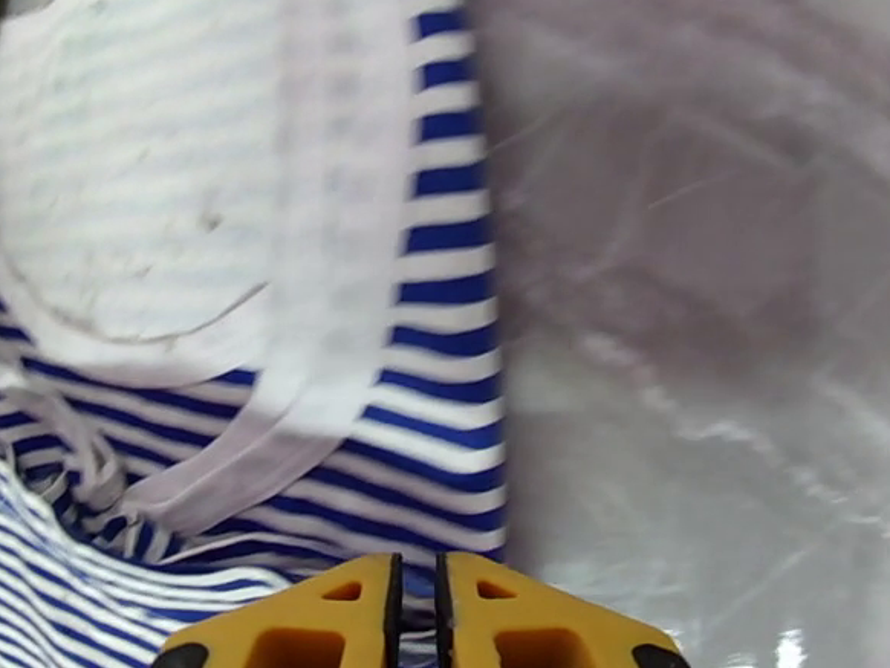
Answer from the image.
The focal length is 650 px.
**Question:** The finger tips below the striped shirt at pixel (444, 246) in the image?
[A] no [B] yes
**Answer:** [B] yes

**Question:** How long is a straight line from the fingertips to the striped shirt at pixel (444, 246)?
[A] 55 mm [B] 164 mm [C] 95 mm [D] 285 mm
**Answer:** [A] 55 mm

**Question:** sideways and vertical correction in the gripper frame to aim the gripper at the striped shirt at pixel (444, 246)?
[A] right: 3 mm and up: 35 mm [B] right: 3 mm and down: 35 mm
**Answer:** [A] right: 3 mm and up: 35 mm

